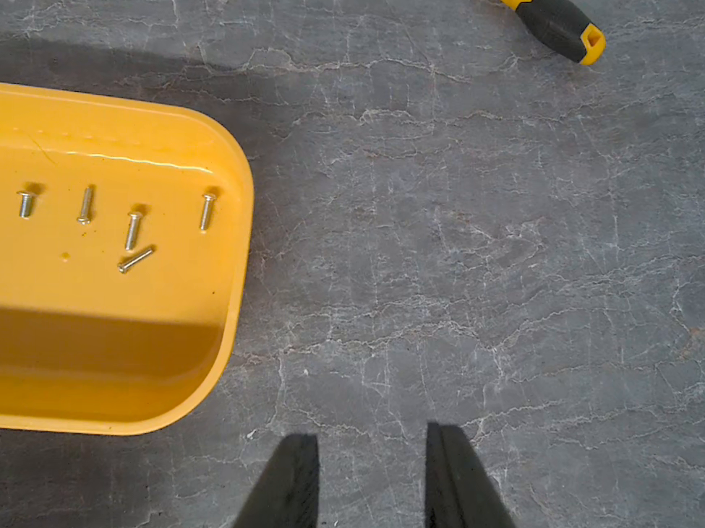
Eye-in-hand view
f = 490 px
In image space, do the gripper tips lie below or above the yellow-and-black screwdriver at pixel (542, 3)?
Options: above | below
below

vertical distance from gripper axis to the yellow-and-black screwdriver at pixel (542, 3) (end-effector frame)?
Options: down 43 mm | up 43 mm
up 43 mm

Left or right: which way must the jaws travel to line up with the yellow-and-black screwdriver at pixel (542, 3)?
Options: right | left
right

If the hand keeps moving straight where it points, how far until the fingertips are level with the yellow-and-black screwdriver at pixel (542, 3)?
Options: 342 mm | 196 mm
342 mm

